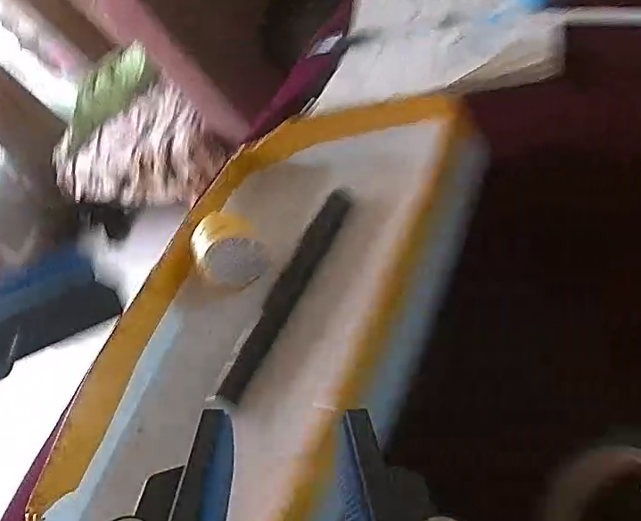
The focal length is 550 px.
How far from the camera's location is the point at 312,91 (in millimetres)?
428

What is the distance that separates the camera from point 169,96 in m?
1.94

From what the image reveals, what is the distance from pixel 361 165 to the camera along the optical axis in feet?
1.03

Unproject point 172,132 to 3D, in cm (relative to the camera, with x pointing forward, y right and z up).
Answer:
(170.4, -47.6, 41.9)

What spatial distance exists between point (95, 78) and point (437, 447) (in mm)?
2736

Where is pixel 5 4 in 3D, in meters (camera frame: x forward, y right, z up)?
(2.564, -1.804, 1.526)

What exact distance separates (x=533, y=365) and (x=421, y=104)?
0.14 metres

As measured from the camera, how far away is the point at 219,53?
4.303 ft

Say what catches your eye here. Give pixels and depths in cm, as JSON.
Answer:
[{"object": "pen", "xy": [284, 298], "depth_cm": 29.0}, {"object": "jar", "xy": [231, 249], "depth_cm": 30.7}]

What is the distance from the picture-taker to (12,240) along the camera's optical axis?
276.2 cm

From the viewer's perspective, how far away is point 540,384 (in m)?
0.19

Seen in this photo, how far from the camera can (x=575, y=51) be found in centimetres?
28.6

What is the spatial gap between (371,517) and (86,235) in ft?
9.86

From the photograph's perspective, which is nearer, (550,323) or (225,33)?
(550,323)

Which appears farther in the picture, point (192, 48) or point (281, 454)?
point (192, 48)

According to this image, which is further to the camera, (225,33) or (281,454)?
(225,33)

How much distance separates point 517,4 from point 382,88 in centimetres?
11.6

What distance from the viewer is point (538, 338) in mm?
205
